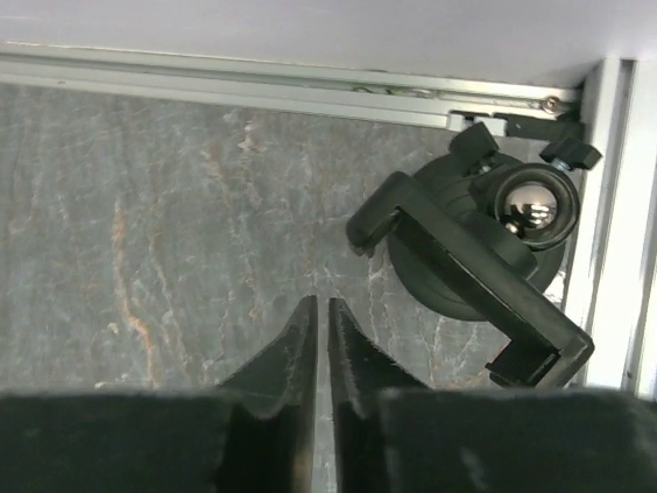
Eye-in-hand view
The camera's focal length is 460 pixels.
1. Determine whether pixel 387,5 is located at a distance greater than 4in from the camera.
Yep.
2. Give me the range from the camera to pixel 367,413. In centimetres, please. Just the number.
3.6
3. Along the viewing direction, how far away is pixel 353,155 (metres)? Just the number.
0.324
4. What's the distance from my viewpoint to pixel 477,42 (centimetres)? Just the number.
29.6
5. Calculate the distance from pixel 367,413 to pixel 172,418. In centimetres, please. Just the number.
1.5
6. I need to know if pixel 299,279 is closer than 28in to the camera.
Yep.
